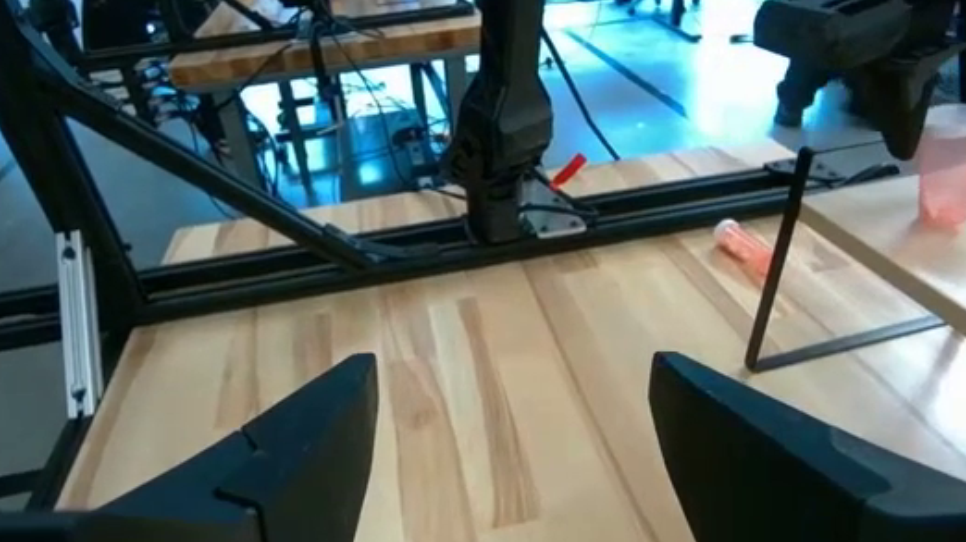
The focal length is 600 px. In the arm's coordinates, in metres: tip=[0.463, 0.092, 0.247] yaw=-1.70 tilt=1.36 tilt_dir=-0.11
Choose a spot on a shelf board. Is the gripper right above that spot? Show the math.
Shelf board: at (944, 259)
Spot straight below the gripper: below the picture
Error right in the picture: about 0.223 m
Error up in the picture: about 0.180 m
Picture right, in the arm's axes = (cos(yaw), sin(yaw)) = (cos(-1.70), sin(-1.70)) = (-0.129, -0.992)
Picture up, in the arm's axes = (-sin(yaw), cos(yaw)) = (0.992, -0.129)
Move = error right * picture right + error up * picture up = 0.223 * (-0.129, -0.992) + 0.180 * (0.992, -0.129) = (0.150, -0.244) m
Target = tip + move = (0.463, 0.092) + (0.150, -0.244) = (0.613, -0.152) m
Distance to move = sqrt(0.150^2 + (-0.244)^2) = 0.286 m
Lined up (within 0.02 m)? 0.286 >= 0.02, so no
